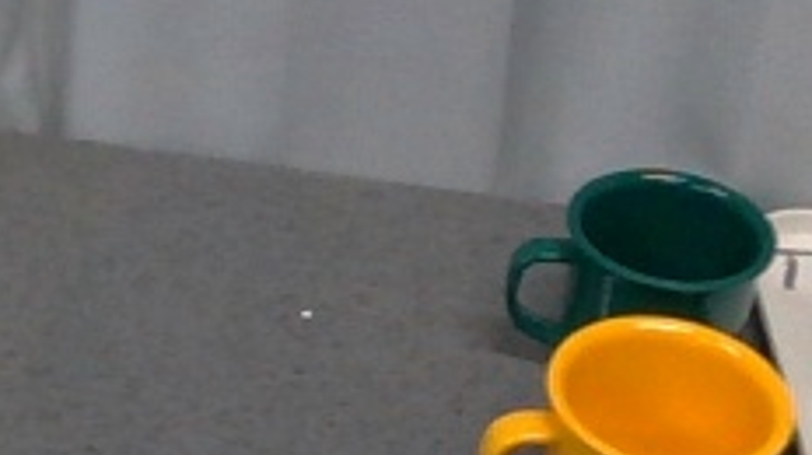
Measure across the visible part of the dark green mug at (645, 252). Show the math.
Real size ≈ 9.4 cm
Edges: (512, 263), (774, 243)
Size in the image = √((774 − 512)² + (263 − 243)²) = 263 px
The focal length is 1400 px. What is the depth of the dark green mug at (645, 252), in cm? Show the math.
Depth = focal length × real size ÷ size in the image = 1400 × 9.4 ÷ 263 = 50.0 cm
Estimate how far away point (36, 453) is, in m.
0.50
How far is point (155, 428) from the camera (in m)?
0.51
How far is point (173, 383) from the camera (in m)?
0.53
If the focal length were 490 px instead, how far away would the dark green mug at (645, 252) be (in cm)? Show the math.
Depth = focal length × real size ÷ size in the image = 490 × 9.4 ÷ 263 = 17.5 cm
